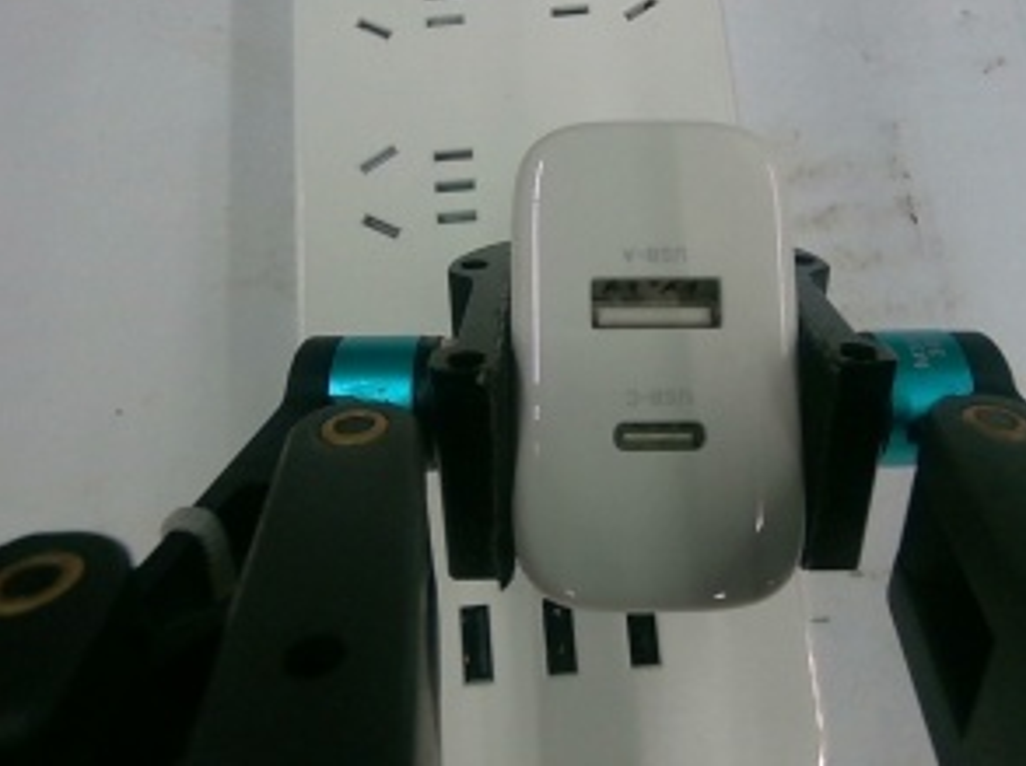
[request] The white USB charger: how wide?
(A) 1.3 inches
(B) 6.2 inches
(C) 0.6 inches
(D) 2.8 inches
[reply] (A)
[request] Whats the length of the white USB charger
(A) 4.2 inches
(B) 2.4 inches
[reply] (B)
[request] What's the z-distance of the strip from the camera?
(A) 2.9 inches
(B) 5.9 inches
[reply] (B)
